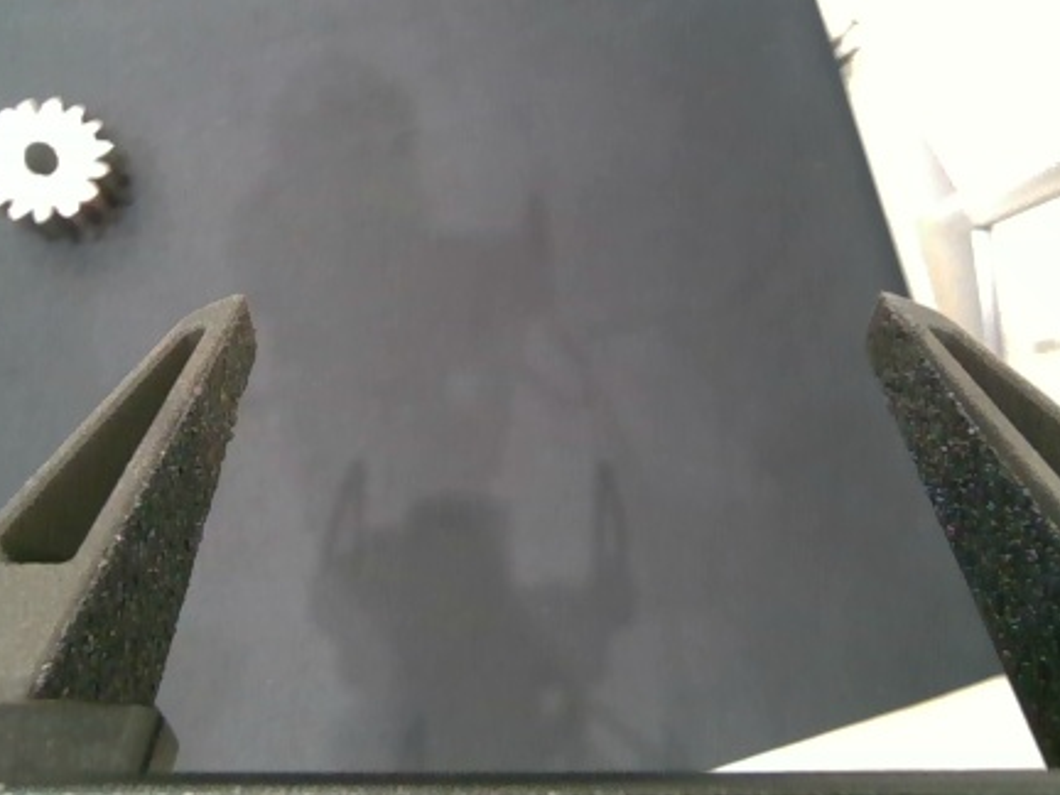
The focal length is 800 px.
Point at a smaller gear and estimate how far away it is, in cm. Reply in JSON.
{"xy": [42, 158], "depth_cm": 31.7}
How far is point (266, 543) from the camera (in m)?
0.325
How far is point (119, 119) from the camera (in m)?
0.346
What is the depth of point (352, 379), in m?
0.340
